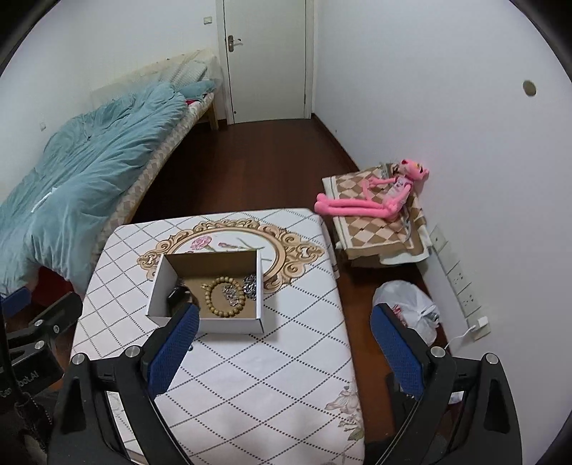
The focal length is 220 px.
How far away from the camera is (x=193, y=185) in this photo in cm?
138.0

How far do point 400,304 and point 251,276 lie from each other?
0.543 meters

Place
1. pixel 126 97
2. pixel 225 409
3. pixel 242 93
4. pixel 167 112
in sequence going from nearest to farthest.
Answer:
pixel 225 409 → pixel 167 112 → pixel 126 97 → pixel 242 93

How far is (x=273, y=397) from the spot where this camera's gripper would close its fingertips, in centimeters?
23.6

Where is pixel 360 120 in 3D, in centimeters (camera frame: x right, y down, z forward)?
(47.4, -76.4, 115.7)

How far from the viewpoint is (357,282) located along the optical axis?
2.934 feet

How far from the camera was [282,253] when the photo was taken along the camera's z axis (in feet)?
1.454

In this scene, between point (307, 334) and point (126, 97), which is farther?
point (126, 97)

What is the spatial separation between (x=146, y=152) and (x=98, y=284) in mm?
579

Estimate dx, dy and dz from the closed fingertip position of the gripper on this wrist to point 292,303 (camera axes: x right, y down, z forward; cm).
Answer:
(1.4, 6.7, 24.3)

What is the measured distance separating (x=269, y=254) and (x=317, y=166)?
1247mm

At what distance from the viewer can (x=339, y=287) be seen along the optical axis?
0.879 m

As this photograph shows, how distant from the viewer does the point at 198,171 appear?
1500 millimetres

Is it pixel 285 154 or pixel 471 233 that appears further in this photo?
pixel 285 154

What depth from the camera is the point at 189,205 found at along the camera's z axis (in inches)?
49.04

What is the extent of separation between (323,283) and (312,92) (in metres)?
2.334

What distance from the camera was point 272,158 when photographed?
1.597 meters

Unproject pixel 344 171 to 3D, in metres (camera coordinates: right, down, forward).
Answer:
(0.426, -0.511, 1.479)

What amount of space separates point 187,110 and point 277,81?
120.5 centimetres

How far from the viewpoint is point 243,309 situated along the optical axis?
1.190 ft

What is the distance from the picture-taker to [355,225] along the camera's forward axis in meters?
0.814

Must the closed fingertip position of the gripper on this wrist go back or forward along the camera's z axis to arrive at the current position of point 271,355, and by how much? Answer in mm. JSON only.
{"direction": "forward", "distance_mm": 183}

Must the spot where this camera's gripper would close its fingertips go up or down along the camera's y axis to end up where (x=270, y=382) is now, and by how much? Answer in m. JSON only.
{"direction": "down", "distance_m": 0.172}

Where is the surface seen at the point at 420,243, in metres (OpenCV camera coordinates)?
(0.522, -0.001, 0.731)

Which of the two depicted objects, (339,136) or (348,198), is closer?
(348,198)

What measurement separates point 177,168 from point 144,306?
1.514 m

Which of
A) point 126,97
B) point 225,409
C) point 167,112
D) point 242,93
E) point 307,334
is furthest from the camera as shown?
point 242,93
